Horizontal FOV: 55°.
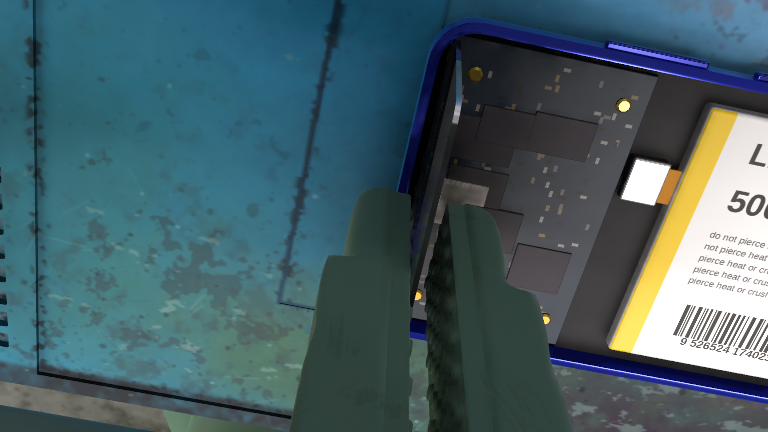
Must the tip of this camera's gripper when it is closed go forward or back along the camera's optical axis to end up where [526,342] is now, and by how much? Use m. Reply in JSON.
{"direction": "back", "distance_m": 0.044}

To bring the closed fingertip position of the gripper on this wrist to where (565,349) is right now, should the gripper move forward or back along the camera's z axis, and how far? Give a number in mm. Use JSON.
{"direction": "forward", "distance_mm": 28}

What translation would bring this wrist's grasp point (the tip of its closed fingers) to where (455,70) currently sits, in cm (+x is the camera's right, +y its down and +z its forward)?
(0.5, -2.9, -2.9)

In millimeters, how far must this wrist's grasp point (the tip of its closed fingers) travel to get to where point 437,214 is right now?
12

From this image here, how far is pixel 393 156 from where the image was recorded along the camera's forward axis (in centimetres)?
16.2

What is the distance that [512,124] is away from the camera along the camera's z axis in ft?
0.50

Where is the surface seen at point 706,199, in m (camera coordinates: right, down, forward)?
(0.068, -0.004, 0.156)

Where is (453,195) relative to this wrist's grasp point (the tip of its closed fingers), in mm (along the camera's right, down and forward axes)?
(8, -9, 7)

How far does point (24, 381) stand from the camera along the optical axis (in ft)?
0.63

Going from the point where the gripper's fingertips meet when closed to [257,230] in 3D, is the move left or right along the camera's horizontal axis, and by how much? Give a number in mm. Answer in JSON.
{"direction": "left", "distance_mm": 37}

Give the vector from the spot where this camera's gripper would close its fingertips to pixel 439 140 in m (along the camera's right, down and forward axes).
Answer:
(0.003, -0.018, -0.024)

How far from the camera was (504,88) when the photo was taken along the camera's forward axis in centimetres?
14.9

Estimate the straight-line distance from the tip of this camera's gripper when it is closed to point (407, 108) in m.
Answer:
0.03

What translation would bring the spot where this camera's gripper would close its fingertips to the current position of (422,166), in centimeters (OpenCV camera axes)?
(0.1, -1.5, 0.5)

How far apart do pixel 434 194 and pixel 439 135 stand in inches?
0.86

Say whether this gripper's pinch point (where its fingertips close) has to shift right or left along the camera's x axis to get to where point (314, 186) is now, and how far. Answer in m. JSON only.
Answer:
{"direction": "left", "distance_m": 0.023}

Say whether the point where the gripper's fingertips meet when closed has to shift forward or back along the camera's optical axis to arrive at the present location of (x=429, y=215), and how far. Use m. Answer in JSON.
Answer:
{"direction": "back", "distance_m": 0.038}

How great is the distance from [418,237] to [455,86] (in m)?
0.03

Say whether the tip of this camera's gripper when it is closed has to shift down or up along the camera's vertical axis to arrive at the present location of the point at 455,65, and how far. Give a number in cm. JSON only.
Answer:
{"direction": "up", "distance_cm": 3.1}
